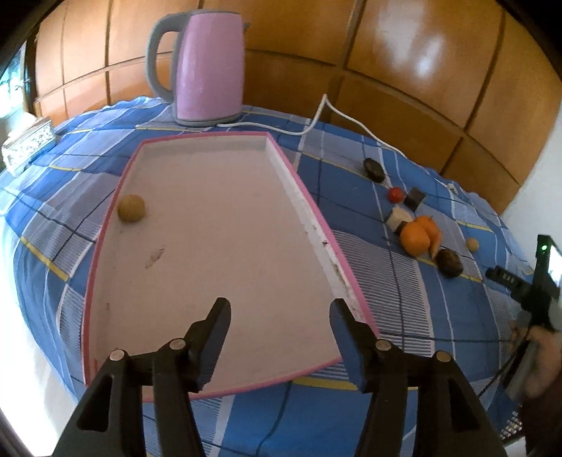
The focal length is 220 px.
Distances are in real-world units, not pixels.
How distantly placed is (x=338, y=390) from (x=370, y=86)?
57.7cm

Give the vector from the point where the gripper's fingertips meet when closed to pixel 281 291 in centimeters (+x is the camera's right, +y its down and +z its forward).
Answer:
(0.2, 0.1, 3.5)

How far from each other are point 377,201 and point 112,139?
504mm

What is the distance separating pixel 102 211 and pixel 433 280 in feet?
1.311

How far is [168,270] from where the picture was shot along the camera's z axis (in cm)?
15.7

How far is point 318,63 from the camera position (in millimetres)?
369

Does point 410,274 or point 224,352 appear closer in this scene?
point 224,352

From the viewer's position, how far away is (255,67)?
398 mm

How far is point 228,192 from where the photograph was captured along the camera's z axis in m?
0.229

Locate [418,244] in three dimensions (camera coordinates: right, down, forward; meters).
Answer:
(0.163, 0.000, 0.215)

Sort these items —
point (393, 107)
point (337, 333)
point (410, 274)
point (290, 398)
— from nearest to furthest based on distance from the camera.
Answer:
point (337, 333) → point (290, 398) → point (410, 274) → point (393, 107)

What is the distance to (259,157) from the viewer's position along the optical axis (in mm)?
286

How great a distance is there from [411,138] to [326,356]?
578 mm

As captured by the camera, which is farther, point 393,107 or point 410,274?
point 393,107

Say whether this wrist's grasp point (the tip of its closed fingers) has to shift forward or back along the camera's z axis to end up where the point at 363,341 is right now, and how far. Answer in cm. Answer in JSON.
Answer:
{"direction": "back", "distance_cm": 5.4}

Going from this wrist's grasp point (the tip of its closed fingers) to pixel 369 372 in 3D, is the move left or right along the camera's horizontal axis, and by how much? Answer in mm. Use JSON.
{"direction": "right", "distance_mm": 32}

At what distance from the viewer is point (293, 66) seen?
0.385 metres

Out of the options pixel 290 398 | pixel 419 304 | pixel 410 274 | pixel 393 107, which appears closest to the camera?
pixel 290 398

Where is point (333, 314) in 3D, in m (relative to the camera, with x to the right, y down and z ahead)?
(0.028, 0.035, 0.105)

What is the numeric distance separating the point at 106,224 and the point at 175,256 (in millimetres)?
72

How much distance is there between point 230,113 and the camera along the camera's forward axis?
1.164ft

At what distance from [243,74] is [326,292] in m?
0.414

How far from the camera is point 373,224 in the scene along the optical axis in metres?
0.254

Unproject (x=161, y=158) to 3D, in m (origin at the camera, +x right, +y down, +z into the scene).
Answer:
(-0.167, -0.122, 0.255)

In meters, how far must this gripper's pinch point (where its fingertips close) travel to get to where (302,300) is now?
0.038

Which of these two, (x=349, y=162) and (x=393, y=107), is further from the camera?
(x=393, y=107)

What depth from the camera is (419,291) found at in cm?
19.6
